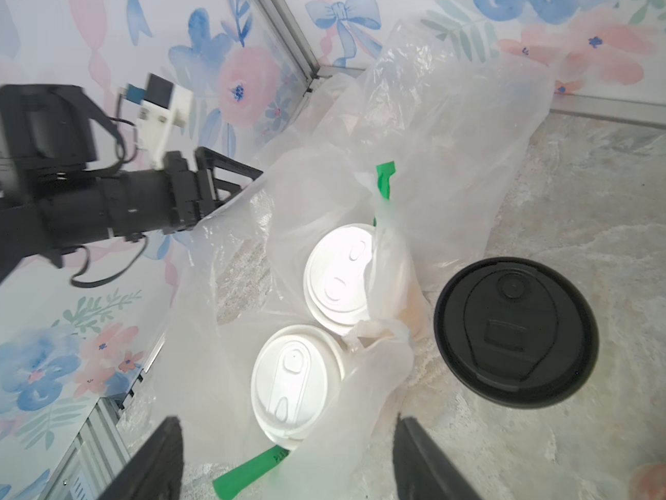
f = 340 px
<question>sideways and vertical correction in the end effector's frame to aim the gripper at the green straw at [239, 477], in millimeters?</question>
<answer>The sideways and vertical offset from the gripper's axis to the green straw at [239, 477] is 37 mm to the left and 142 mm down.</answer>
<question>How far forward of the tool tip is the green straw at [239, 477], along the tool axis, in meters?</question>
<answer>I'd say 0.074 m.</answer>
